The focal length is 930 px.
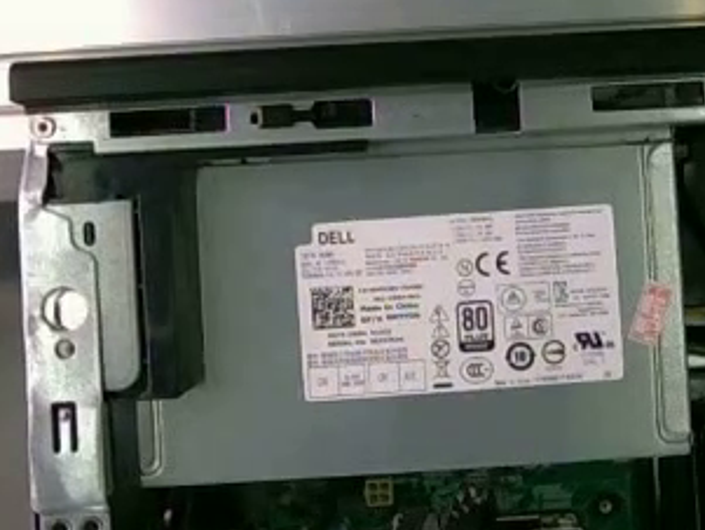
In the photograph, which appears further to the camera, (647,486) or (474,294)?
(647,486)

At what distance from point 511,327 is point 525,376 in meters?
0.012

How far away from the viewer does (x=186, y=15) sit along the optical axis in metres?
0.377

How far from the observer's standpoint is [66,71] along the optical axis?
0.209 m

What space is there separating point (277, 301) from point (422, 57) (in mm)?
67

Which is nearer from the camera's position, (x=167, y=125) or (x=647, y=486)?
(x=167, y=125)

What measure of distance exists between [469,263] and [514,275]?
0.011 metres

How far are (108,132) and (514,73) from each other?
94mm

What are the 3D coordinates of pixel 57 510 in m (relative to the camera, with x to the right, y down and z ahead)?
(-0.066, 0.055, 0.215)

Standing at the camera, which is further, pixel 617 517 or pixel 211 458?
pixel 617 517

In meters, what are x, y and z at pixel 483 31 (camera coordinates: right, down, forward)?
(0.055, -0.097, 0.379)

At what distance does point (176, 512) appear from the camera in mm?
304

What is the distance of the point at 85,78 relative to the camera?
0.210 metres

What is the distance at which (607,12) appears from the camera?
14.89 inches

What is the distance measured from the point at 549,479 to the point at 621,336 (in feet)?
0.525

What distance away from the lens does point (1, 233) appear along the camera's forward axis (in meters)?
0.353

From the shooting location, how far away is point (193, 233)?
0.224 m

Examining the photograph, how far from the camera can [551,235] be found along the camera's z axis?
224mm

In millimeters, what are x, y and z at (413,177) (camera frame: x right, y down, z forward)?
(15, -21, 223)

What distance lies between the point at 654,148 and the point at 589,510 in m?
0.194

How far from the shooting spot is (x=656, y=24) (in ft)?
1.242
